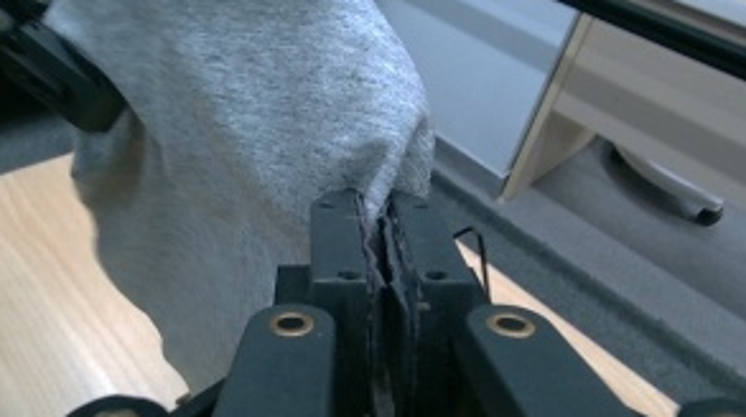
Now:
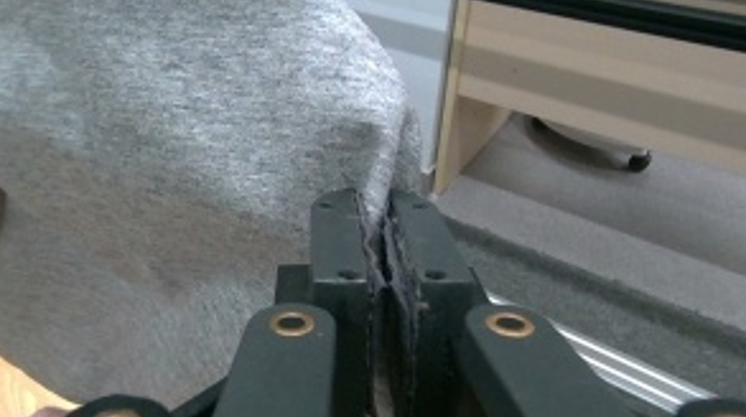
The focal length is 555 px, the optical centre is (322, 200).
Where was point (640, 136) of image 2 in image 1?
[723, 189]
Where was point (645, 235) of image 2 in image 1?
[698, 286]
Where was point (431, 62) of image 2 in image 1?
[536, 73]
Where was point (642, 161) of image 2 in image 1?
[713, 216]
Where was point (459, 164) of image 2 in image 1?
[532, 176]
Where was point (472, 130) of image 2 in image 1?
[553, 147]
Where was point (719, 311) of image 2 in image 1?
out of view
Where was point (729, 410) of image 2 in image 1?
on the gripper
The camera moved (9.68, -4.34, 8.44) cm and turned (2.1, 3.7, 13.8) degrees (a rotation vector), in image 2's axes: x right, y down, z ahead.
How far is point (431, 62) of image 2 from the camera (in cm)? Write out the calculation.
Match in image 1: (536, 73)
Lens distortion: small
Corrected for the turn = (536, 73) rotated by (-2.1, -3.7, -13.8) degrees = (462, 55)
Disparity in x = 462 − 431 = 31 px
Pixels from centre = 462 − 322 = 140 px
Depth = (focal length × move right − pixels from centre × move ahead) ÷ disparity = (555 × 9.68 − 140 × 8.44) ÷ 31 = (5372.4 − 1181.6) ÷ 31 = 4190.8 ÷ 31 = 135.2 cm
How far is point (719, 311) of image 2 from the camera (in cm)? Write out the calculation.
Match in image 1: out of view, so can't triangulate
Estimated depth ≈ 122.2 cm
